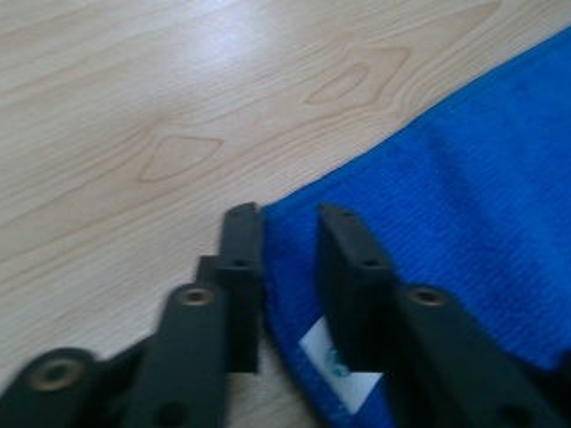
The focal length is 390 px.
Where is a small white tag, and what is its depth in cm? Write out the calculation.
Position in the image: (352, 386)
Opposite edges: (305, 333), (366, 395)
Span in the image = √((366 - 305)² + (395 - 333)²) = 87 px
Actual span ≈ 1.8 cm
Depth = focal length × actual span / span in the image = 390 × 1.8 / 87 = 8.1 cm
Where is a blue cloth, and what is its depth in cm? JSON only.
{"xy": [486, 191], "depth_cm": 11.5}
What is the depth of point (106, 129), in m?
0.132
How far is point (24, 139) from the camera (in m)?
0.127
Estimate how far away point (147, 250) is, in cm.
11.2
